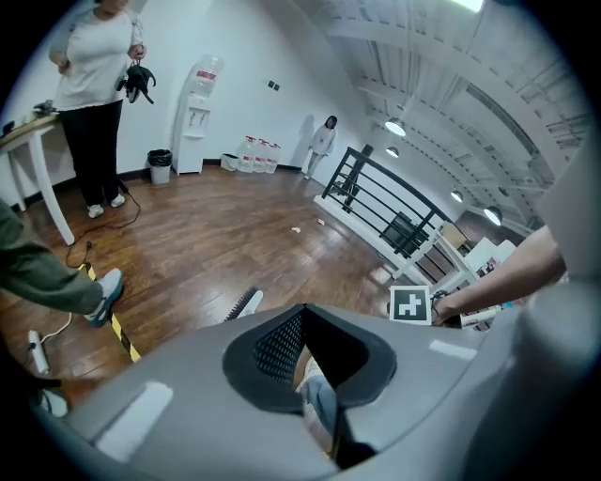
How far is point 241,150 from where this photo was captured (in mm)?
1864

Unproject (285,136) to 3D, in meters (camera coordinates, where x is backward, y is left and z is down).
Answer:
(-2.483, 0.315, -2.003)

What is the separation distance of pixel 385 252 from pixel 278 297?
5.873 ft

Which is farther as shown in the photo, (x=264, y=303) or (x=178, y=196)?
(x=178, y=196)

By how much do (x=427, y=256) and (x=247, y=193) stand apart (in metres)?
2.587

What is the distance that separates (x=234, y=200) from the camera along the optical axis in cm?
134.8

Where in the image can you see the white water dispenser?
(199,112)

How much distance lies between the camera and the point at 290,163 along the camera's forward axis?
10.340 feet

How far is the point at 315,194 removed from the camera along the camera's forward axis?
8.574 ft

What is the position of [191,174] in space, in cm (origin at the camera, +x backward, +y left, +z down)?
(-136.7, 132.8, -75.1)

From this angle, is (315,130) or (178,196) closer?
(178,196)

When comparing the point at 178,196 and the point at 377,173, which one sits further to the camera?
the point at 377,173

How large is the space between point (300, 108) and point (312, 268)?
2.993 m

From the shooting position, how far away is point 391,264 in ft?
5.996

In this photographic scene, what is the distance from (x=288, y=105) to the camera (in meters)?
1.991

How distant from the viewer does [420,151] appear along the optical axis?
14.345 ft

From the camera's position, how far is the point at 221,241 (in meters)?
0.919

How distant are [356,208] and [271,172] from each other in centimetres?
479.1
